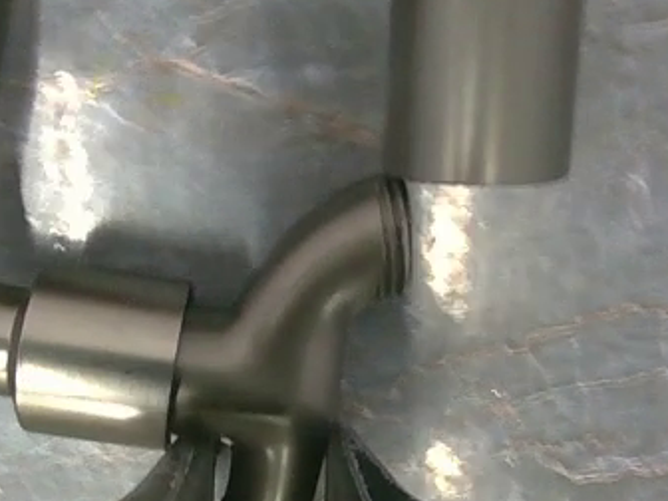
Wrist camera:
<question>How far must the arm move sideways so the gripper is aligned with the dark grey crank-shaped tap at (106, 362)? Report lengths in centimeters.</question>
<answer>2.6 centimeters to the left</answer>
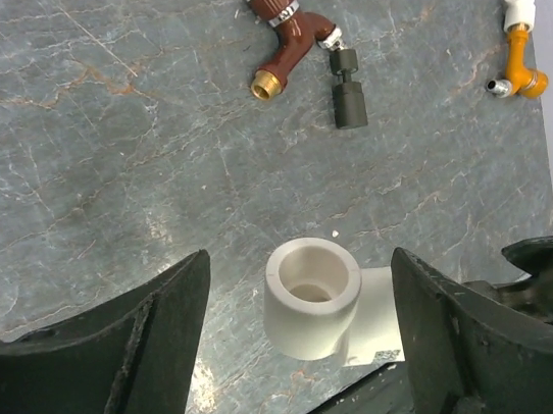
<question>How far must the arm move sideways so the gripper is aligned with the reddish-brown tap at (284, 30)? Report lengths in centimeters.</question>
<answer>1.5 centimeters to the left</answer>
